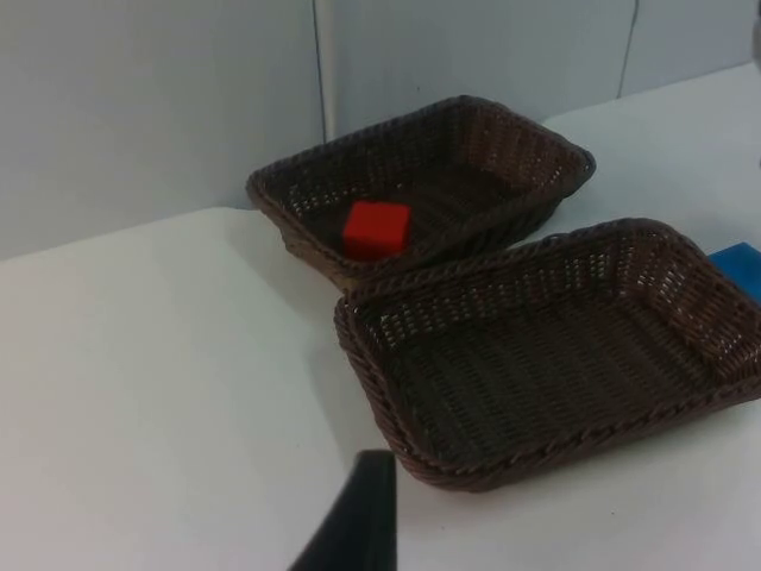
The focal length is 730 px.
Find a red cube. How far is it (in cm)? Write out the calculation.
Pixel: (376, 231)
Edges: (344, 230), (408, 234)
Size in pixels = sqrt((408 - 344)**2 + (234 - 230)**2) = 64 px
True size ~ 5.3 cm
Distance from the camera = focal length * true size / size in pixels = 730 * 5.3 / 64 = 60.5 cm
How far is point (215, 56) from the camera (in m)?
0.67
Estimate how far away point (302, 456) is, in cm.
51.4
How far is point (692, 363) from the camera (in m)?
0.56
